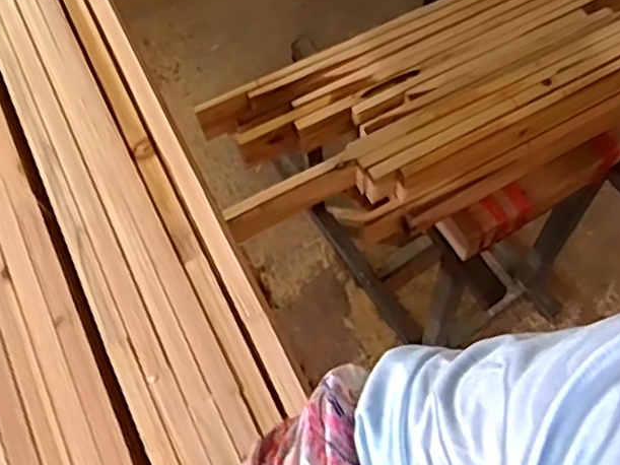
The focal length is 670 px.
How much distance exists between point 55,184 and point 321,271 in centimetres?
96.2

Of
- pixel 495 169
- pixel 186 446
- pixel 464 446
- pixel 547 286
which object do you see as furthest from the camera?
pixel 547 286

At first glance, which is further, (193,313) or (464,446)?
(193,313)

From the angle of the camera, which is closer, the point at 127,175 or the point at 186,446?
the point at 186,446

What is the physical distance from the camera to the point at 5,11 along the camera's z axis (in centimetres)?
56.3

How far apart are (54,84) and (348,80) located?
0.384 m

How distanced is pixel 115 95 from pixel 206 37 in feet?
4.024

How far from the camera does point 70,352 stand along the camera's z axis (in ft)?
1.495

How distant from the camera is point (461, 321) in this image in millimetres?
1373

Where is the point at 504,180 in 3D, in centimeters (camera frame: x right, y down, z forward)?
(24.0, -6.4, 79.6)

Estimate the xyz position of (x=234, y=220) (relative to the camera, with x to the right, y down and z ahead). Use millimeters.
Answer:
(-73, -15, 703)

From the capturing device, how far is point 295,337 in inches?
55.36

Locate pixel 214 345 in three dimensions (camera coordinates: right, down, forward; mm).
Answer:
(-57, 69, 448)

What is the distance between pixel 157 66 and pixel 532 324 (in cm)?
106.2

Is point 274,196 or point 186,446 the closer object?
point 186,446

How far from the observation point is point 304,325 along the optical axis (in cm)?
141.0

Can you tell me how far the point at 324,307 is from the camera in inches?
55.53

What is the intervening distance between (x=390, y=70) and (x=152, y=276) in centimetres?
47.5

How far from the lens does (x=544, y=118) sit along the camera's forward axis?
76.5 cm

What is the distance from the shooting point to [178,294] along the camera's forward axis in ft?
1.517

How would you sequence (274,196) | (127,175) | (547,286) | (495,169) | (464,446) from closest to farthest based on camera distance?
1. (464,446)
2. (127,175)
3. (274,196)
4. (495,169)
5. (547,286)

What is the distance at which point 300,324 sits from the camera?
1.412 metres

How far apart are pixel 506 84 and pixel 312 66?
0.246m
